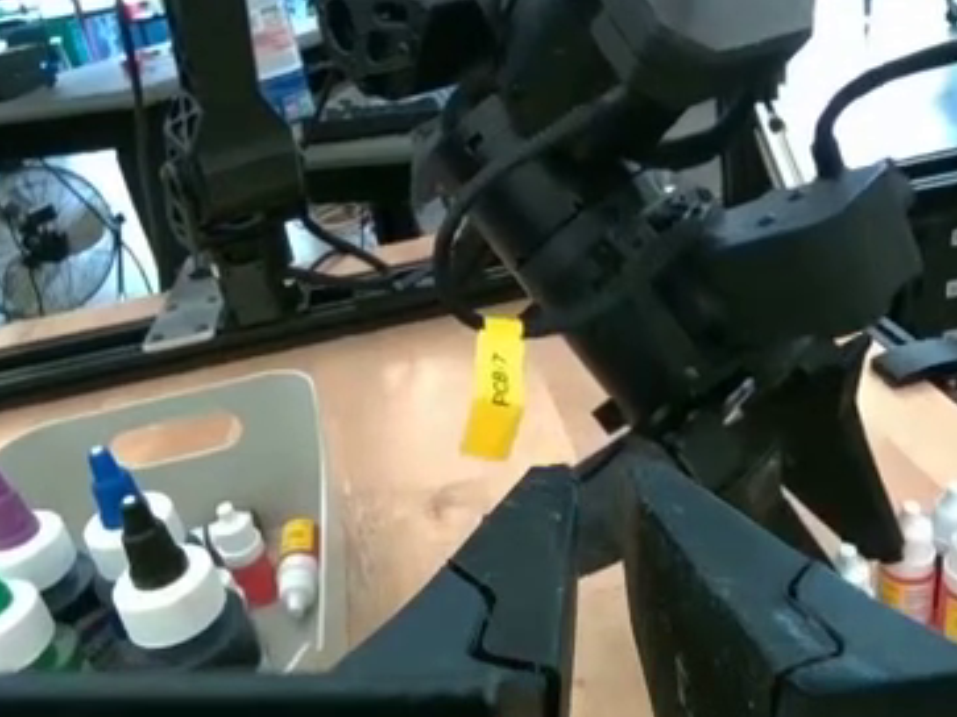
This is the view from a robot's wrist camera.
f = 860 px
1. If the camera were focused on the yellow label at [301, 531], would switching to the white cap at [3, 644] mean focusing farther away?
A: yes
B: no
B
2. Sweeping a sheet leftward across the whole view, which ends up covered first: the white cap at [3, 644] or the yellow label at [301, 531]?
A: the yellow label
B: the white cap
A
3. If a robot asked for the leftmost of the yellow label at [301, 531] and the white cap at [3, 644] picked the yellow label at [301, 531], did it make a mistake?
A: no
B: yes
B
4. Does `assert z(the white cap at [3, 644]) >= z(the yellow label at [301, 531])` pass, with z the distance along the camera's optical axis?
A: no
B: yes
A
